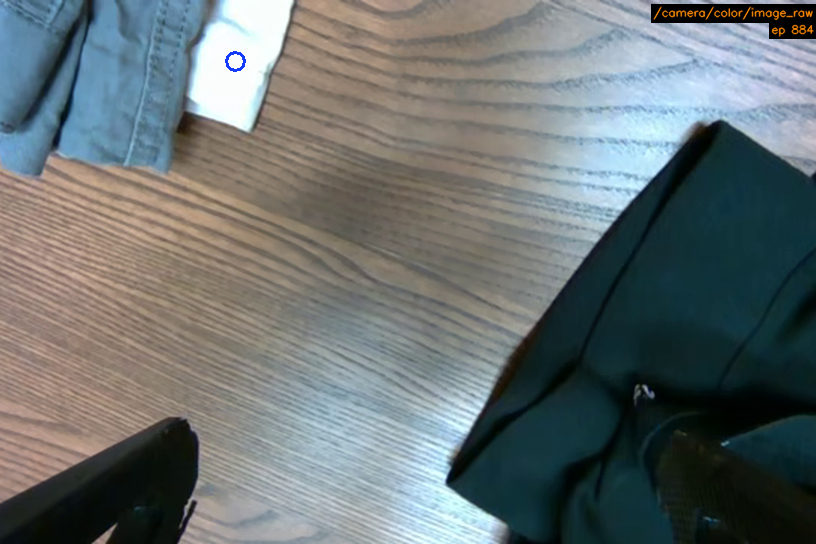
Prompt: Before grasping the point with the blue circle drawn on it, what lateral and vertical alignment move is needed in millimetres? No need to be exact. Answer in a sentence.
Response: Aiming the tool tip at the point with the blue circle drawn on it without moving forward requires 81 mm left and 62 mm up.

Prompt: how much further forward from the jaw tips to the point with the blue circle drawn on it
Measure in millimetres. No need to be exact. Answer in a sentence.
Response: Measured along the approach axis, the fingertips are short of the point with the blue circle drawn on it by 147 mm.

